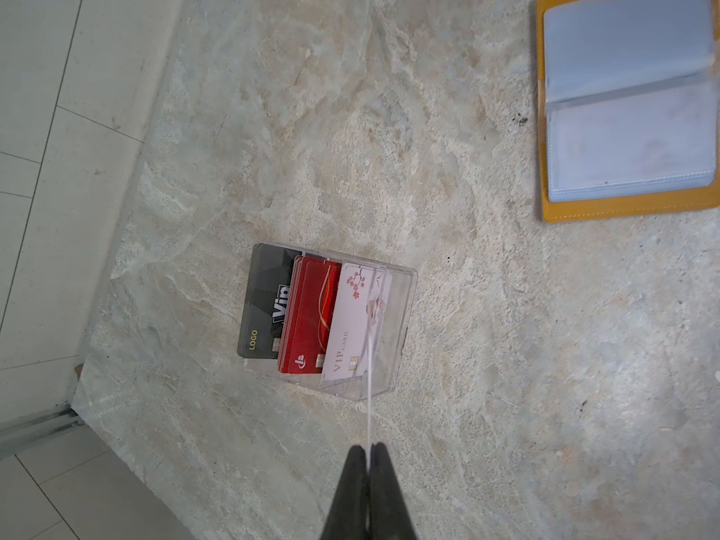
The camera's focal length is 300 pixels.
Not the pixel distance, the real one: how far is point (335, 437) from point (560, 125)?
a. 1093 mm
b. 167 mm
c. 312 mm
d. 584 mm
c. 312 mm
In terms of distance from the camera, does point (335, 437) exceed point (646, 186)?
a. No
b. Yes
b. Yes
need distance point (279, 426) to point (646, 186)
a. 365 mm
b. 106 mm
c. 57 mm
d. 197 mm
a. 365 mm
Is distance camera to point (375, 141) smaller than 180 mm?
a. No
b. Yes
a. No
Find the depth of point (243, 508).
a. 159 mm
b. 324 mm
b. 324 mm
